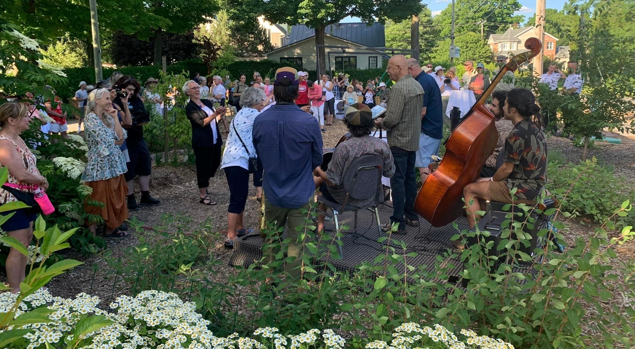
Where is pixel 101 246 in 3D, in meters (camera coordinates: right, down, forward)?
(-2.28, 0.76, 5.05)

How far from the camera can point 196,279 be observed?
3.79 metres

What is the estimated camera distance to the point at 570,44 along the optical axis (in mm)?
8984

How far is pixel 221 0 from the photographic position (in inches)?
1316

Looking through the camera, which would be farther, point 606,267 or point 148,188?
point 148,188

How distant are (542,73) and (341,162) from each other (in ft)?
35.5

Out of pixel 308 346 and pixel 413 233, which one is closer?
pixel 308 346

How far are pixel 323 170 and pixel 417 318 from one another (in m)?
2.51

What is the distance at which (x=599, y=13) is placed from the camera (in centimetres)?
862

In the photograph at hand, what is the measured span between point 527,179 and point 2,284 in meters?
3.70

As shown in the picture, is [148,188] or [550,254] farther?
[148,188]

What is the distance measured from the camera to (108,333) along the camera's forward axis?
1844 mm

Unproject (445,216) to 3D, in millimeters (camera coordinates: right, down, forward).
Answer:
(1196, 388, 4500)

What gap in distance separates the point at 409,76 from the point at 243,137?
70.3 inches

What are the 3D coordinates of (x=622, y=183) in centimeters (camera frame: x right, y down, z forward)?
(372, 11, 584)

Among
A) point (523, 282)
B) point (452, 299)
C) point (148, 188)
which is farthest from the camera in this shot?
point (148, 188)

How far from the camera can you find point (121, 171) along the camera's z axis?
18.1ft

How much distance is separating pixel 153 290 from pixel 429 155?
4.13 meters

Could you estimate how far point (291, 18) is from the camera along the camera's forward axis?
30.2m

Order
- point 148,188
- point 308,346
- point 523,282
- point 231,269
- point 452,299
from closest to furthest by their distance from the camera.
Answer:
point 308,346
point 452,299
point 523,282
point 231,269
point 148,188

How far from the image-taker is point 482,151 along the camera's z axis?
429 centimetres

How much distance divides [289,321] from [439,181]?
2.32m

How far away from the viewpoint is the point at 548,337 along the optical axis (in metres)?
2.29
